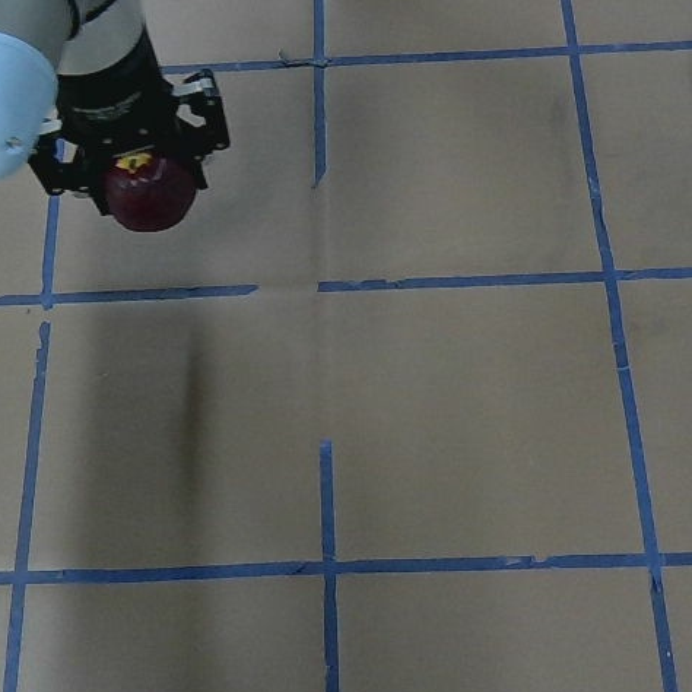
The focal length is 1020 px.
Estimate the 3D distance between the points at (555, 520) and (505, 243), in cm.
24.5
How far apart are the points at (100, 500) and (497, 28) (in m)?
0.575
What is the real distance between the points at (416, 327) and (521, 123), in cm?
23.0
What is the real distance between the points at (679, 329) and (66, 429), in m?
0.517
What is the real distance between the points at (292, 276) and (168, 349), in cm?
12.5
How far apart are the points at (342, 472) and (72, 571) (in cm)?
22.5
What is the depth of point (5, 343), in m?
0.877
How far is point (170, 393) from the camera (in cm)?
85.4
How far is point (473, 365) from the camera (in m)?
0.845
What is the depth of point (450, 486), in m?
0.806
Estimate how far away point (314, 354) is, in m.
0.859
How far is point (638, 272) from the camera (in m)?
0.871
